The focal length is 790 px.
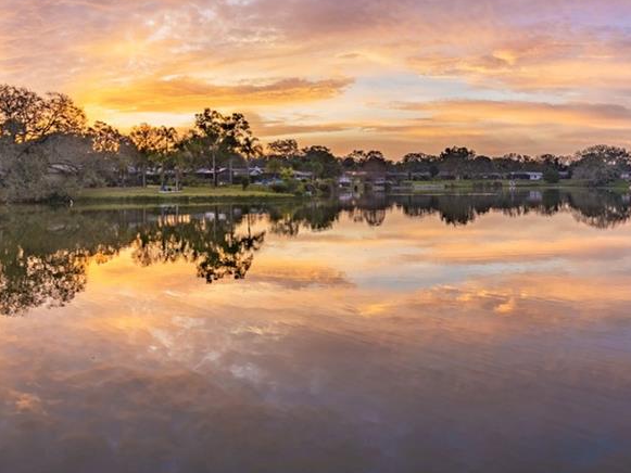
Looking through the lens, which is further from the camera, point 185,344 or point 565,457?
point 185,344

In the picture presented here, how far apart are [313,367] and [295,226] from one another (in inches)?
1616

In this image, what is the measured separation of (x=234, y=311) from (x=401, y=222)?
40.8 m

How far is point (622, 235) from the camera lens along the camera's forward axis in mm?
51173

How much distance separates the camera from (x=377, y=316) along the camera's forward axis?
20.5 m

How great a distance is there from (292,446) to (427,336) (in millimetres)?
7878

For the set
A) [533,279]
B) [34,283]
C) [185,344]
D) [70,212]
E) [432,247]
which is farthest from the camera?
[70,212]

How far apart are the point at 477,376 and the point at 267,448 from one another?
5444mm

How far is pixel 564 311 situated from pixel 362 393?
10.4 meters

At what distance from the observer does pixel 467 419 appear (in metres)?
12.5

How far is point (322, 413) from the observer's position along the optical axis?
12.3 metres

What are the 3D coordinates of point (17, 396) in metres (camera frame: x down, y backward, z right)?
(2.59, -12.11, -4.72)

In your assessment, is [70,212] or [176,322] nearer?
[176,322]

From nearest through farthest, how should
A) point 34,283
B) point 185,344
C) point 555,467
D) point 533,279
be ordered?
1. point 555,467
2. point 185,344
3. point 34,283
4. point 533,279

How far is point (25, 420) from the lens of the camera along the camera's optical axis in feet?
36.2

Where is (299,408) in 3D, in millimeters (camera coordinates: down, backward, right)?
(2593, -12484, -335)

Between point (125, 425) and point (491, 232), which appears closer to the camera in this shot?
point (125, 425)

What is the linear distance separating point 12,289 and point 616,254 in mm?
27158

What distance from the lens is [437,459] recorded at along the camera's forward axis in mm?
10819

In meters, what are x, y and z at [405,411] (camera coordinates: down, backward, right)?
(2.58, -12.66, 1.20)

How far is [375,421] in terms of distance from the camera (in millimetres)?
12121

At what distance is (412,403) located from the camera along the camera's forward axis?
13.2 m

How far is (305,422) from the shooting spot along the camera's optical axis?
11861 millimetres
